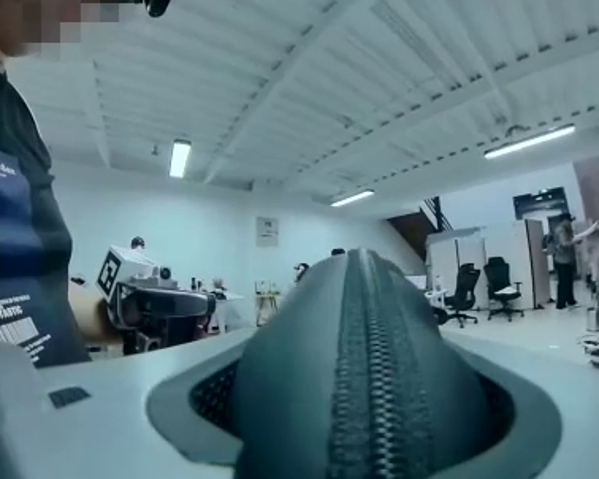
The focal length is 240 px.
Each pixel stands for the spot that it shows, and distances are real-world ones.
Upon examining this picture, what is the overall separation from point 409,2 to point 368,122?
1614mm

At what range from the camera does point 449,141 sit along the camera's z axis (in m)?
2.90

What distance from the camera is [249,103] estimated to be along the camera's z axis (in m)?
2.41

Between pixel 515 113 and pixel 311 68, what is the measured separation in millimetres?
2561

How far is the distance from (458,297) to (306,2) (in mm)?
4287

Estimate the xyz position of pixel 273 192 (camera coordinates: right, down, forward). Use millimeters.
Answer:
(-565, -977, 5010)

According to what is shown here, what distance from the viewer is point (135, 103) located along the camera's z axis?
90.45 inches

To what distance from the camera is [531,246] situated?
3263 mm

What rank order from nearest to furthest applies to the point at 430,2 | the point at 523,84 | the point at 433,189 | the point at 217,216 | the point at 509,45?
the point at 430,2, the point at 509,45, the point at 523,84, the point at 433,189, the point at 217,216

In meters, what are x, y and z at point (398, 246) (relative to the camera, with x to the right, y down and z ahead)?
(2.856, 0.239, 6.519)

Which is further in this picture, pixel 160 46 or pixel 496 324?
pixel 496 324

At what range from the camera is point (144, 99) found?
224.0cm

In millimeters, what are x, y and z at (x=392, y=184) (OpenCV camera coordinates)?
(1892, -1126, 4559)

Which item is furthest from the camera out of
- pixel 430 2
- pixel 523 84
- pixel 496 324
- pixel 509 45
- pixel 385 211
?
pixel 385 211

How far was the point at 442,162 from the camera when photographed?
3559 mm

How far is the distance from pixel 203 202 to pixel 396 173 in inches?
148.80

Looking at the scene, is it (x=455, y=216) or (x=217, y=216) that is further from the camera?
(x=455, y=216)

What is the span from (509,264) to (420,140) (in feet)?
10.34

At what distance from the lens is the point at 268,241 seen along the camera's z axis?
189.67 inches

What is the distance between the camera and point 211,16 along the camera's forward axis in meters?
1.32

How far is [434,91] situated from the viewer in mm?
1923

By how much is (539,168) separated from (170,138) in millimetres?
5549

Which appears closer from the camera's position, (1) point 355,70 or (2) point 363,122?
(1) point 355,70
